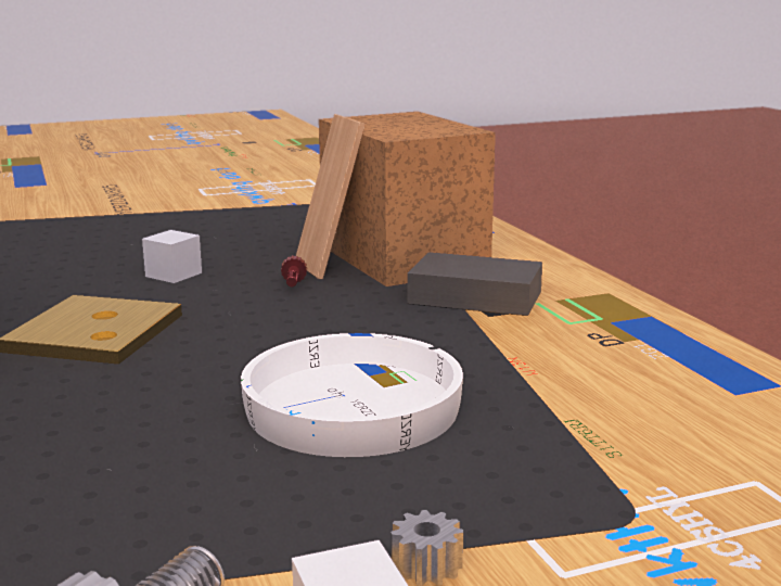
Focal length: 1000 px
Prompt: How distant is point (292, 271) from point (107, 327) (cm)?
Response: 15 cm.

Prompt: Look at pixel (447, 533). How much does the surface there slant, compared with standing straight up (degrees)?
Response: 89°.

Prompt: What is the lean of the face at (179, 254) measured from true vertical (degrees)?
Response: 0°.

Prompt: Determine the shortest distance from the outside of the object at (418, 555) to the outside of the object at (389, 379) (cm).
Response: 8 cm.

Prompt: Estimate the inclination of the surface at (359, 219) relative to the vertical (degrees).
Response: 0°.

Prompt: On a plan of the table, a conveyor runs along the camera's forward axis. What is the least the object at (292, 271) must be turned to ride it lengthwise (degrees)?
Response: 2°.

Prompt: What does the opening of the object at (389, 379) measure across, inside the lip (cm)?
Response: 11 cm.

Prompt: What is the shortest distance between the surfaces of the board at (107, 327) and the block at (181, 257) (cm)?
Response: 6 cm.

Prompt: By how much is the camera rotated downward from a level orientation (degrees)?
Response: 19°.

